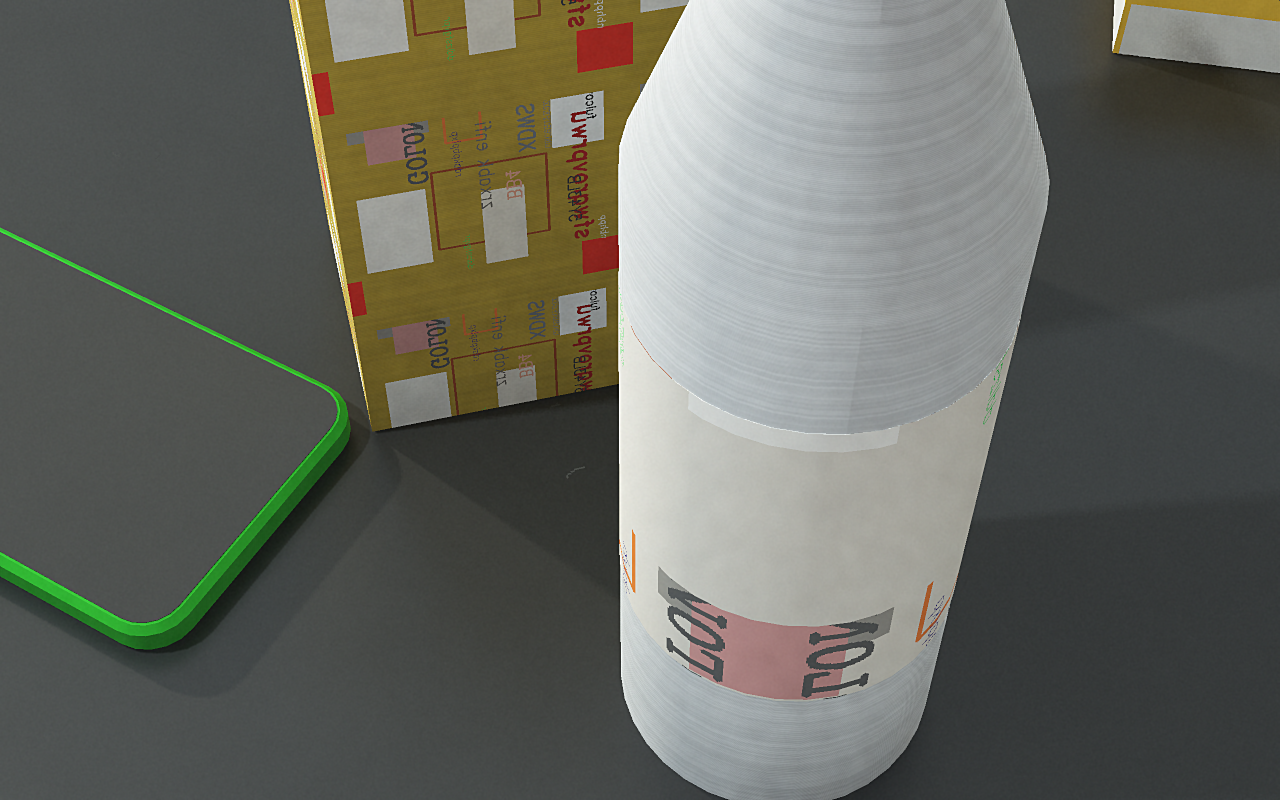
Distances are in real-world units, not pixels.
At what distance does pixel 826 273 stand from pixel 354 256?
0.146 metres

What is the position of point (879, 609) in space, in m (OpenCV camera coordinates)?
(0.038, 0.034, 0.311)

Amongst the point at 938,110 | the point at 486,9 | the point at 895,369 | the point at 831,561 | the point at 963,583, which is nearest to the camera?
the point at 938,110

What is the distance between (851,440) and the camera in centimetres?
27.2

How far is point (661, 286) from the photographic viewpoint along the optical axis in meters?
0.264

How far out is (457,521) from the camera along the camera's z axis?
1.314 feet

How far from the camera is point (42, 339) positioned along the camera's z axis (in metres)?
0.419

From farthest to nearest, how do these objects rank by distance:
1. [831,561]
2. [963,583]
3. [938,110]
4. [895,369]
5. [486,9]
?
1. [963,583]
2. [486,9]
3. [831,561]
4. [895,369]
5. [938,110]

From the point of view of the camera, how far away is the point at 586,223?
380 millimetres

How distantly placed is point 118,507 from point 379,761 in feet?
0.254

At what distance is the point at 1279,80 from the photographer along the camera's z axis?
48.4cm

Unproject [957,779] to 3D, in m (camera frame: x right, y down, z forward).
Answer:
(0.060, 0.071, 0.365)

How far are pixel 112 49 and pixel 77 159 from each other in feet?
0.128

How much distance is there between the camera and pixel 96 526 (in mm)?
389

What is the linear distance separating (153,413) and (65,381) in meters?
0.022

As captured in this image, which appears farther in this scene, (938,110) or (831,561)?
(831,561)

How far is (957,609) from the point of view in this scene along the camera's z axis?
0.388 metres

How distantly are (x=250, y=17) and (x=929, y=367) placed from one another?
0.287 metres

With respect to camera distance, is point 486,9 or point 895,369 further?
point 486,9

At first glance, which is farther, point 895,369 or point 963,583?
point 963,583

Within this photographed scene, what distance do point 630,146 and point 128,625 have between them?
0.545ft

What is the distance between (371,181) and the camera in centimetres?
35.7

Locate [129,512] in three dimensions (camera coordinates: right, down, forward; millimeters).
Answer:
(-103, 23, 391)
